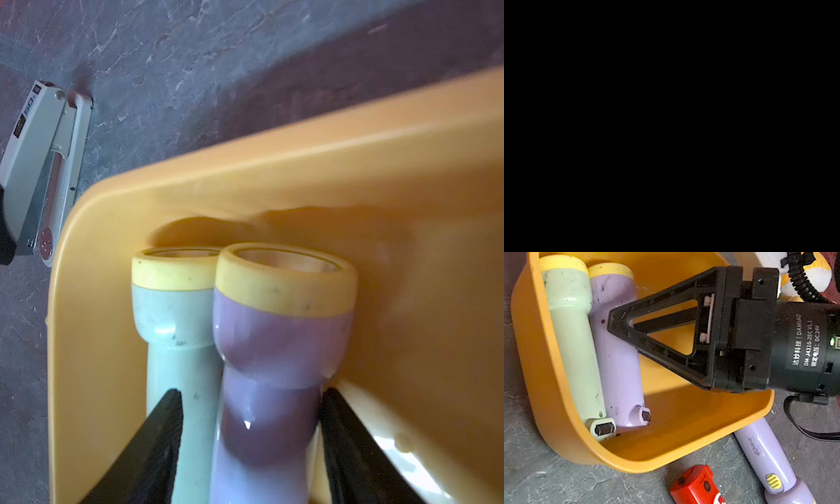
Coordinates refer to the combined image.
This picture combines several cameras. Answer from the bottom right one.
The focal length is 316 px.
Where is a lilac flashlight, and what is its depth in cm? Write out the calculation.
Location: (616, 360)
Endpoints: (609, 262), (626, 428)
Size in pixels = √((626 - 609)² + (428 - 262)²) = 167 px
Physical size ≈ 11.7 cm
Depth = focal length × physical size / size in pixels = 316 × 11.7 / 167 = 22.1 cm
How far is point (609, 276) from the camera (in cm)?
23.9
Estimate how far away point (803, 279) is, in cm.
19.8
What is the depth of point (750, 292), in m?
0.18
